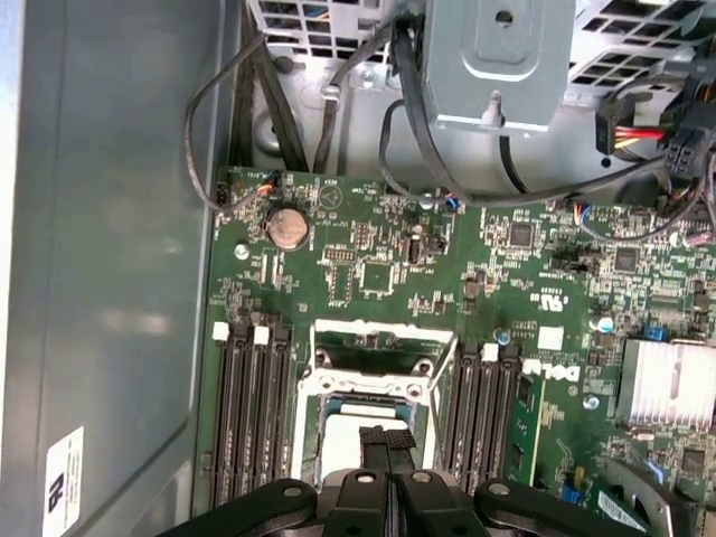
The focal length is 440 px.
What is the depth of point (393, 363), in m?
0.24
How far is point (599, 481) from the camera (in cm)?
21.7
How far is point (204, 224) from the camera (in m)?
0.23
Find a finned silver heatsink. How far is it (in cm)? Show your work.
Location: (667, 379)
Edges: (664, 424), (670, 345)
Span in the image = √((670 − 664)² + (424 − 345)²) = 79 px
Actual span ≈ 4.1 cm
Depth = focal length × actual span ÷ span in the image = 440 × 4.1 ÷ 79 = 22.8 cm
